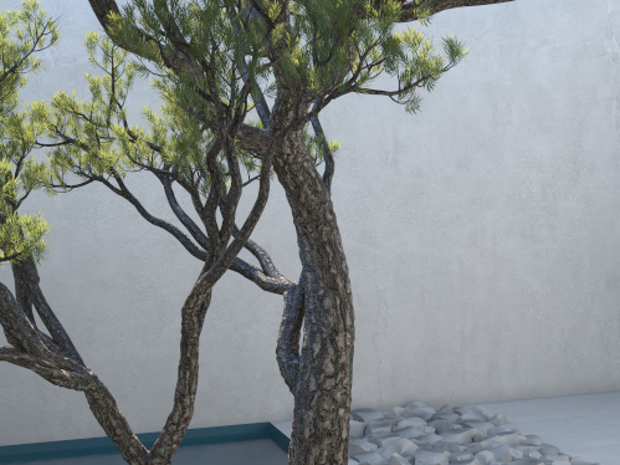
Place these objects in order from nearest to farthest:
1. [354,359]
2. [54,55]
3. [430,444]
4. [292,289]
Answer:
1. [292,289]
2. [430,444]
3. [54,55]
4. [354,359]

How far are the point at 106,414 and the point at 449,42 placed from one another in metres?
1.31

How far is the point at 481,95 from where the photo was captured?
621 centimetres

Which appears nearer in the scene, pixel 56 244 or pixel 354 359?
pixel 56 244

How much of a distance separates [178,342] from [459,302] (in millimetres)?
1596

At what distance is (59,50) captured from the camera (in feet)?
18.5

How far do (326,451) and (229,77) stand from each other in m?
1.05

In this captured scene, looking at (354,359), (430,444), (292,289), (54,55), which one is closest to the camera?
(292,289)

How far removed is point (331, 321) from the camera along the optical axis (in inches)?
116

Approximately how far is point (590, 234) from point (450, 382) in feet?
3.92

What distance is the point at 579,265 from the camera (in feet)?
20.9

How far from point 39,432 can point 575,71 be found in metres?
3.59

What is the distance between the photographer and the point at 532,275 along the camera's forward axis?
20.7 ft

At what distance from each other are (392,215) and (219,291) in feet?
3.44

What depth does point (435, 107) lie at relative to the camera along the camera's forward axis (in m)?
6.14

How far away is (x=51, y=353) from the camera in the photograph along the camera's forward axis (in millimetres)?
2710

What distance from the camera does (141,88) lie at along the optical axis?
574 cm

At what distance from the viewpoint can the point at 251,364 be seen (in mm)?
5898

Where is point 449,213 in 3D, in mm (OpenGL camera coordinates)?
(778, 107, -6169)

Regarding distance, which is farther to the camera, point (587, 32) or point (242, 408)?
point (587, 32)

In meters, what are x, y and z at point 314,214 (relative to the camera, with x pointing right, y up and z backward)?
(0.01, 0.05, -3.00)

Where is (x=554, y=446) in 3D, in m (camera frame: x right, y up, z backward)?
(1.11, -0.97, -4.97)

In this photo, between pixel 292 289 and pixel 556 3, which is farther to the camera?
pixel 556 3
